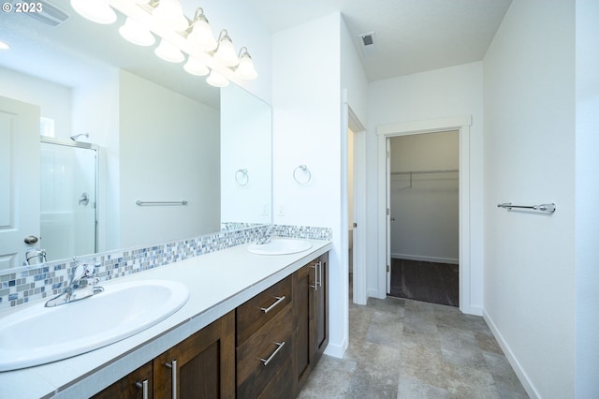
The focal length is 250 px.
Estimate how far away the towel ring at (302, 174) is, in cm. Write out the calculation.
Edge pixels: (302, 164), (302, 185)
Actual size ≈ 17.0 cm
Apparent size = 185 − 164 = 21 px
Distance from the camera = focal length × actual size / apparent size = 250 × 17.0 / 21 = 202.4 cm
